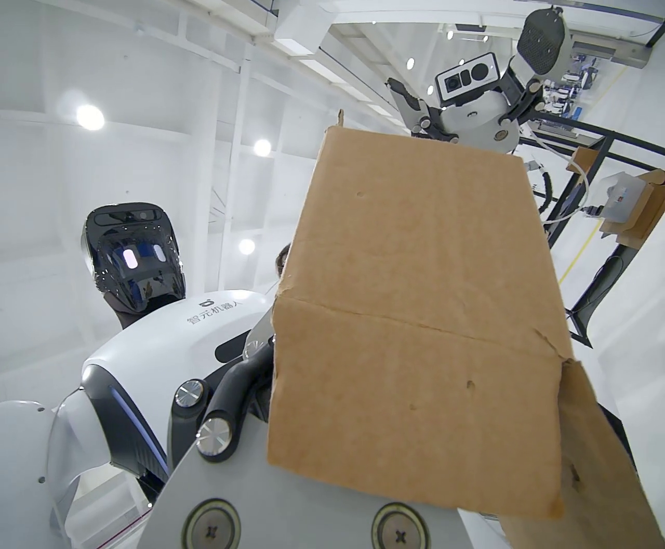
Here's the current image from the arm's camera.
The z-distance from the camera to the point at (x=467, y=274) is 67 mm.
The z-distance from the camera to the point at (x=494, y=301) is 63 mm.
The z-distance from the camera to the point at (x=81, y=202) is 2566 mm.
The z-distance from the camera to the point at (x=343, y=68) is 3448 mm.
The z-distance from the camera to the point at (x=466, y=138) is 233 mm.
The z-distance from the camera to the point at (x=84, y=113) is 2276 mm.
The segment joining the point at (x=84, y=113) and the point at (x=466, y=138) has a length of 3418 mm.
